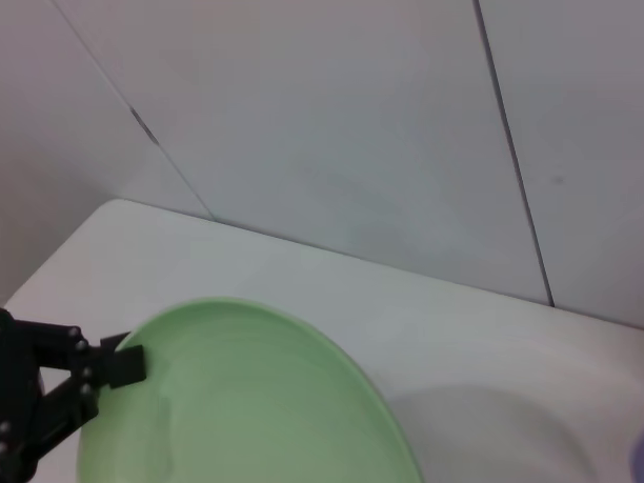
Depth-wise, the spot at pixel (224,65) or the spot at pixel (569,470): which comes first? the spot at pixel (569,470)
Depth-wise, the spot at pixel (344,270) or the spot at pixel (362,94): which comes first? the spot at pixel (362,94)
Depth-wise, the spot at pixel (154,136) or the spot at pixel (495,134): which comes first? the spot at pixel (495,134)
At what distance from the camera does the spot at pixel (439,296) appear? 21.1in
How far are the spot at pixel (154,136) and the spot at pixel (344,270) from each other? 9.5in
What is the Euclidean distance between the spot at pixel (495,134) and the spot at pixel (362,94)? 3.6in
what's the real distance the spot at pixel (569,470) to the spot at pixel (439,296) 6.9in
